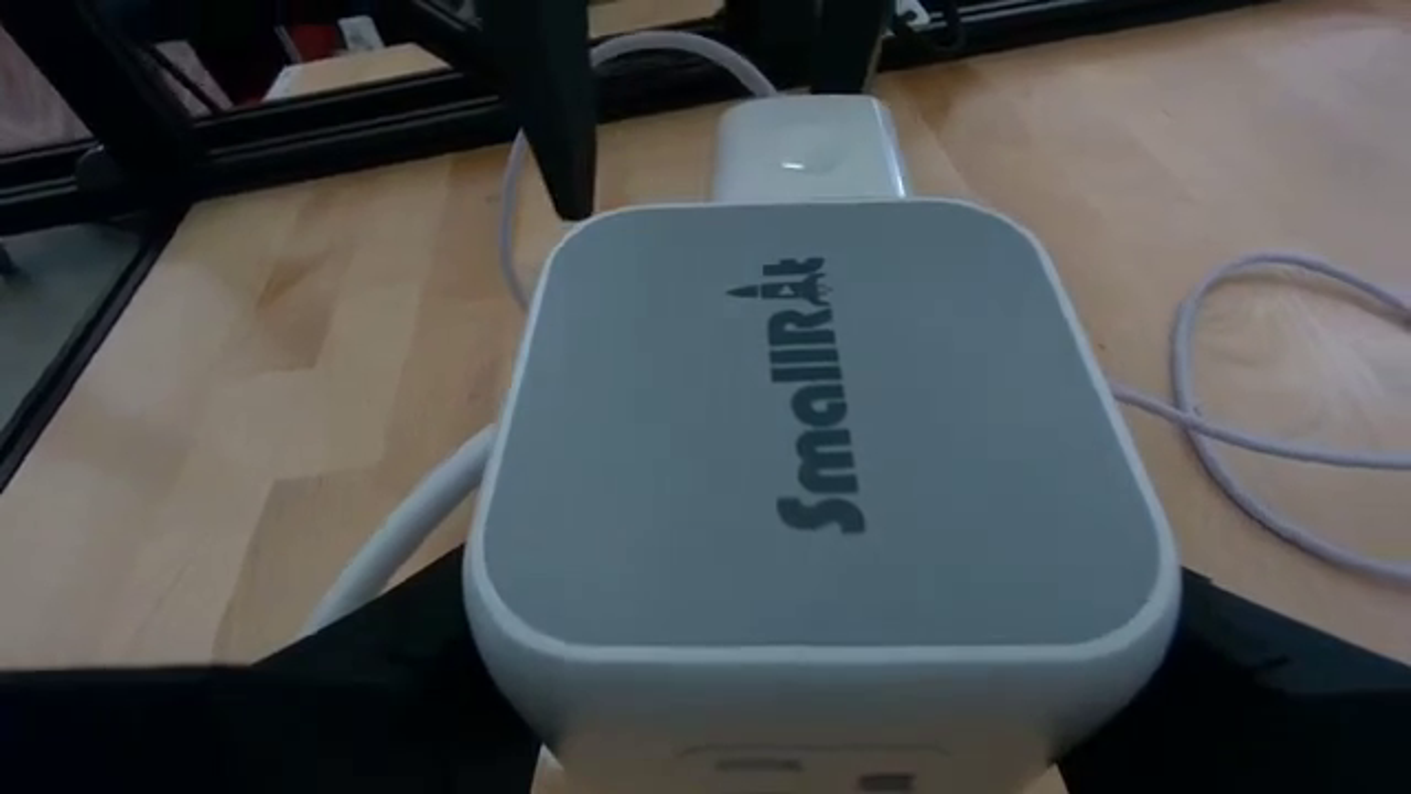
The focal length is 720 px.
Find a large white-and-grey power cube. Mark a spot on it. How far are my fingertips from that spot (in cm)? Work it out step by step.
Where the fingertips would meet: at (781, 521), depth ≈ 10.9 cm
Large white-and-grey power cube: at (825, 583), depth ≈ 5.6 cm
Ahead = object depth − fingertip depth = 5.6 − 10.9 = -5.3 cm
Right of the fingertips ≈ -0.2 cm
Down from the fingertips ≈ -0.4 cm
Straight-line distance = √(ahead² + right² + down²) = √((-5.3)² + (-0.2)² + (-0.4)²) = 5.3 cm
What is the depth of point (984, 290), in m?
0.07
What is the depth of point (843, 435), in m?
0.06
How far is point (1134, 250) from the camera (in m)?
0.28
